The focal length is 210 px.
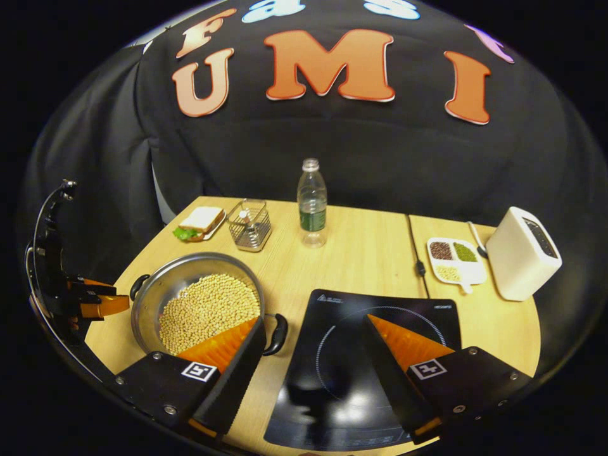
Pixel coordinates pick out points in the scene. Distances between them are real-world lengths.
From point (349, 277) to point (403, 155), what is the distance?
0.384 metres

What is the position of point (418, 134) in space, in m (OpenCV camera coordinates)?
(0.286, -0.271, 0.398)

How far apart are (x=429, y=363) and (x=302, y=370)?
0.833 ft

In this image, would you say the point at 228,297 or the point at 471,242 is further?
the point at 471,242

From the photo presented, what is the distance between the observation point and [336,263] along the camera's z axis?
45.9 cm

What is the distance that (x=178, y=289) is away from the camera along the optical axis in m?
0.351

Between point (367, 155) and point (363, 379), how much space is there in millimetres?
564

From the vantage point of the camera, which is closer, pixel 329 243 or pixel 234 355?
pixel 234 355

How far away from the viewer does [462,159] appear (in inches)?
15.74

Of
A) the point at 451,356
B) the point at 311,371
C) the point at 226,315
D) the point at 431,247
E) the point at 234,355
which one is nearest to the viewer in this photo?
the point at 451,356

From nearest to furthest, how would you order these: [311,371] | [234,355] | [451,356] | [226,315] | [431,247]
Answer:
[451,356] → [234,355] → [311,371] → [226,315] → [431,247]

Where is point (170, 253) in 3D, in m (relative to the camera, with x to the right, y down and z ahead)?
(-0.387, 0.079, 0.489)

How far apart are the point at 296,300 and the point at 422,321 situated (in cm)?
25.1

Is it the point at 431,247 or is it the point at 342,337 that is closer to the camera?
the point at 342,337

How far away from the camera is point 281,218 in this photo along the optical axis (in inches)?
24.36

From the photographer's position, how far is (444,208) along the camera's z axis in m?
0.547

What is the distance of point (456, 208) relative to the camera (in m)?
0.532

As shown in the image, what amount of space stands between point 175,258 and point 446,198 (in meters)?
0.836

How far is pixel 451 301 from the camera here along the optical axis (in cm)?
31.0

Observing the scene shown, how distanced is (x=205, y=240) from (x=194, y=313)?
10.71 inches

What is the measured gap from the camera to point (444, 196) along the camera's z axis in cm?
51.4

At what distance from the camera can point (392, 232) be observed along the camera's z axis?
1.799ft

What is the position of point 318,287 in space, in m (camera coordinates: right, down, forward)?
(0.031, 0.141, 0.406)
